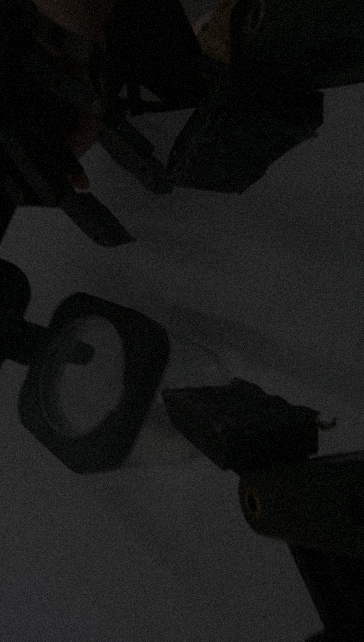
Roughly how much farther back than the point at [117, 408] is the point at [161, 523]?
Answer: Approximately 62 mm.
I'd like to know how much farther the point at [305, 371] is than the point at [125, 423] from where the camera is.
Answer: 45 mm.
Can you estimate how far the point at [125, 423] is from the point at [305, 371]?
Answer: Looks like 101 mm.
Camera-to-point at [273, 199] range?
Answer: 220 mm or so.
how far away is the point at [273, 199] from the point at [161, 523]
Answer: It comes to 218 mm.
